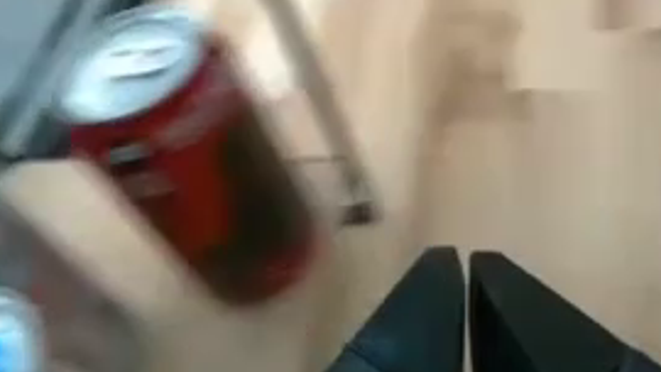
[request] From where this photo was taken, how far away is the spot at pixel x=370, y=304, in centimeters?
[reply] 38 cm.
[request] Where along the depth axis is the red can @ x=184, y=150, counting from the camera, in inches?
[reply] 10 in.
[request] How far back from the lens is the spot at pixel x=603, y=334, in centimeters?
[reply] 8 cm.
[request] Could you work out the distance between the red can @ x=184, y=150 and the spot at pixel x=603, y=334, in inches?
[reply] 8 in.
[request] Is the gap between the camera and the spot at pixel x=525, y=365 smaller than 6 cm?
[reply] No.
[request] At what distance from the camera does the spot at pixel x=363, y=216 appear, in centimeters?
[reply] 41 cm.
